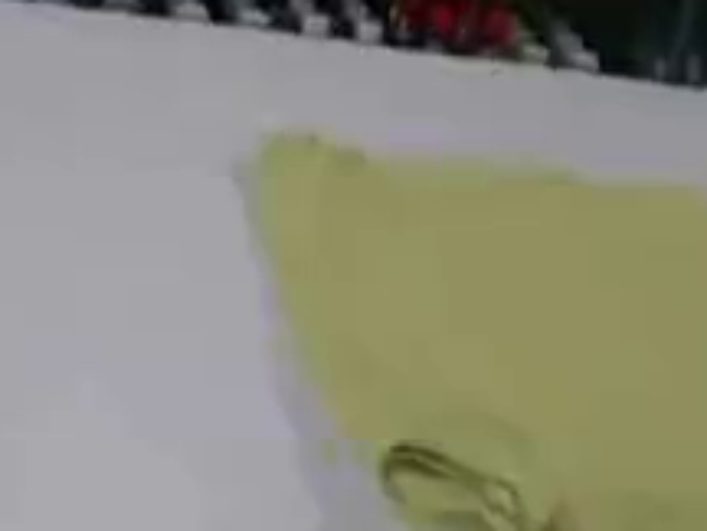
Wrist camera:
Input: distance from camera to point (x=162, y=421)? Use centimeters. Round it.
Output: Looks like 29 centimeters.
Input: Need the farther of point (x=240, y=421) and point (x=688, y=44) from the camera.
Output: It would be point (x=688, y=44).
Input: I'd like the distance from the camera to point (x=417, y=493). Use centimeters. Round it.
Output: It's roughly 27 centimeters from the lens.
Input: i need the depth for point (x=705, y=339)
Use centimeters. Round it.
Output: Somewhere near 36 centimeters.
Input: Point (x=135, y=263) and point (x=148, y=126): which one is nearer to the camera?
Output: Point (x=135, y=263) is closest.
